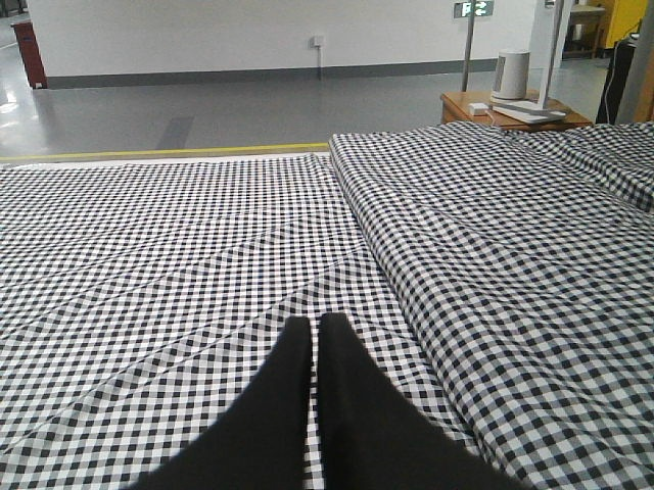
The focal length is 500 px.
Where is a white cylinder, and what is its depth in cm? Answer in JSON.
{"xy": [512, 71], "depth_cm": 189.6}
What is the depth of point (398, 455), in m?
0.06
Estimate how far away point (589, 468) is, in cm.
49.0
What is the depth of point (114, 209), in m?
1.22
